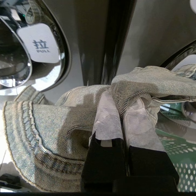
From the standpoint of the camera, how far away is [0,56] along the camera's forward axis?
384mm

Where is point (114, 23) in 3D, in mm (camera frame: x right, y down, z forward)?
(26, -113, 270)

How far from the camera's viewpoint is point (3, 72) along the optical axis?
0.446 meters

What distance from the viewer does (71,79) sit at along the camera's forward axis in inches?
17.31

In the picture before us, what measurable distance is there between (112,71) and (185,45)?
173 millimetres

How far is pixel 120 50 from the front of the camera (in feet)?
1.033

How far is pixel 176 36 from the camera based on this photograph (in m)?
0.232

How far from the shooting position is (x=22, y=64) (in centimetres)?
40.2

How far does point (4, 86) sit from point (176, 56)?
1.469 feet

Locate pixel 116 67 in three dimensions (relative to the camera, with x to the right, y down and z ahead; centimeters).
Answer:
(3.8, -6.3, 36.9)

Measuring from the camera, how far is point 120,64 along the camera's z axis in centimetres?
34.9

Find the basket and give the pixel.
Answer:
(190,163)

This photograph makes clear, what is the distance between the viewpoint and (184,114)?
466 mm
